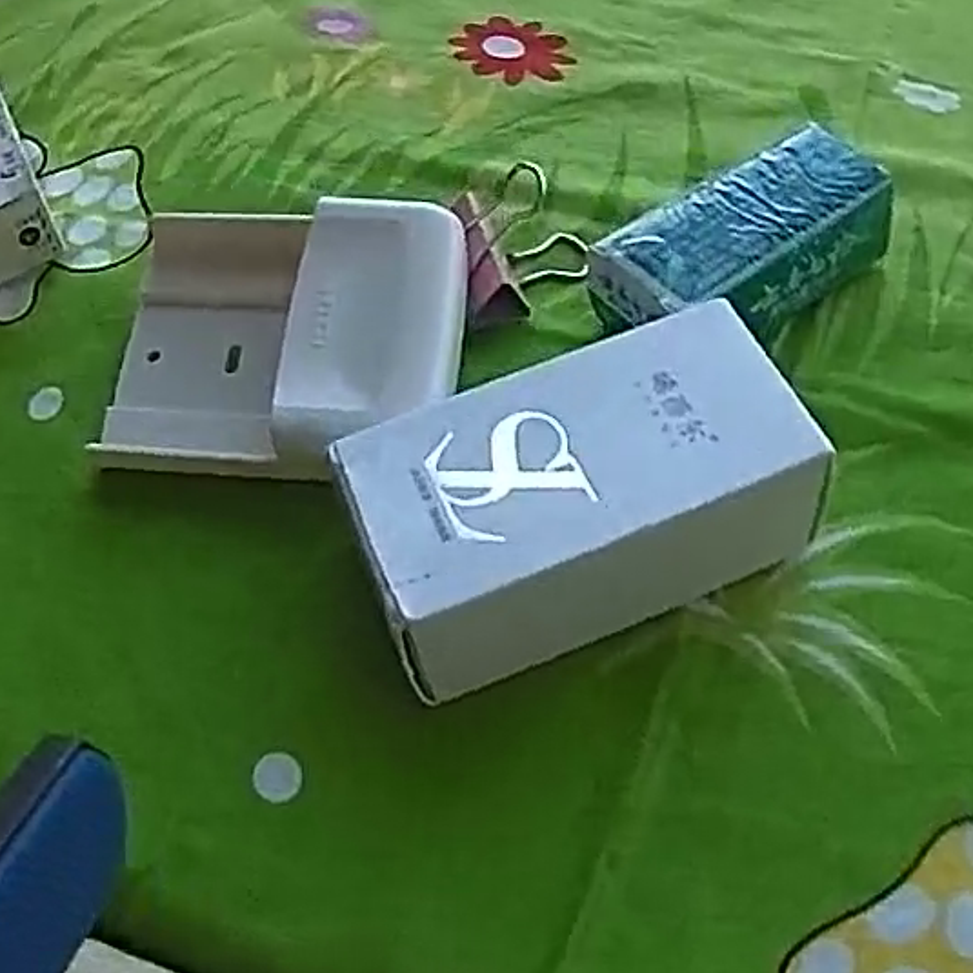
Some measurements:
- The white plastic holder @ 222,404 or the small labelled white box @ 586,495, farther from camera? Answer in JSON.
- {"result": "white plastic holder"}
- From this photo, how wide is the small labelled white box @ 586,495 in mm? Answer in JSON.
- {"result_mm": 52}
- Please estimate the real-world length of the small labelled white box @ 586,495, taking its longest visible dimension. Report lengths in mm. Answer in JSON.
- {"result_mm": 83}
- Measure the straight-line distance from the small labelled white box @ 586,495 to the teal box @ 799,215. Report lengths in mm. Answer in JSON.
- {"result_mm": 92}
